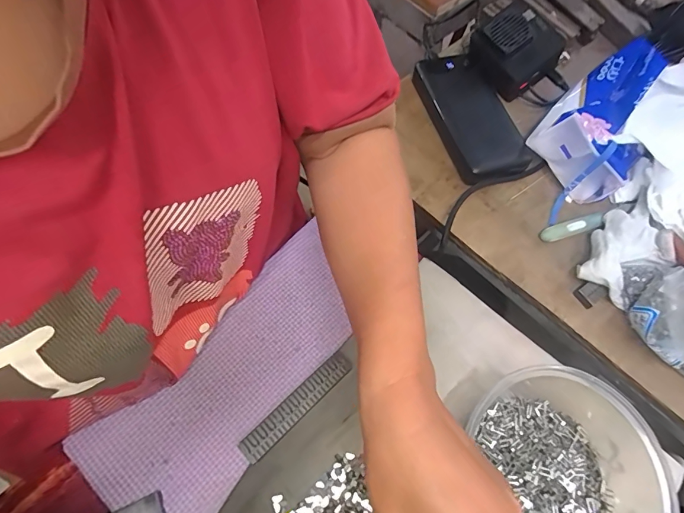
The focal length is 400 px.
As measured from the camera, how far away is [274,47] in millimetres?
218

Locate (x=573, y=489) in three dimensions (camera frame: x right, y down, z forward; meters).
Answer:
(0.167, 0.168, 0.270)

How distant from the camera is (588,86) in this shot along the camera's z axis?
1.256 feet

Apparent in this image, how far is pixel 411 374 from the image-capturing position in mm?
213

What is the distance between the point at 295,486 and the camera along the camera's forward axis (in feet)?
0.99

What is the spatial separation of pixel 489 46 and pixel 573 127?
0.434ft

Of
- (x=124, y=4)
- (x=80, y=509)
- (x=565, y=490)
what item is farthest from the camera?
(x=80, y=509)

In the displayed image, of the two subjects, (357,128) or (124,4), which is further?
(357,128)

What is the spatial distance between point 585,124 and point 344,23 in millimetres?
239

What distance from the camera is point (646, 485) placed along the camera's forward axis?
0.31 m

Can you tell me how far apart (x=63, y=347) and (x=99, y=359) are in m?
0.02

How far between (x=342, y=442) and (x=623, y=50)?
17.91 inches

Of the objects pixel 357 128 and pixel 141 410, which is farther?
pixel 141 410

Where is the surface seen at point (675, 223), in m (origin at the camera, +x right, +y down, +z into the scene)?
(0.328, -0.033, 0.358)

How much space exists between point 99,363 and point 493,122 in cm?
38.3

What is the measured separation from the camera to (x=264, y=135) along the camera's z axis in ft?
0.78

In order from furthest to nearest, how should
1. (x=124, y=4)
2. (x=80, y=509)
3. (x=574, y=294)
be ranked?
(x=574, y=294) > (x=80, y=509) > (x=124, y=4)

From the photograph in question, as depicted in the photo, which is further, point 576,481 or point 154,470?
point 154,470

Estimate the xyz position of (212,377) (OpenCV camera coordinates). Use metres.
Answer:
(-0.103, 0.098, 0.338)

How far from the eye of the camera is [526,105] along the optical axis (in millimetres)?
433

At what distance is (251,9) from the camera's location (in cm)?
20.1

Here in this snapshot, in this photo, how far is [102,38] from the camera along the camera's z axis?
166mm
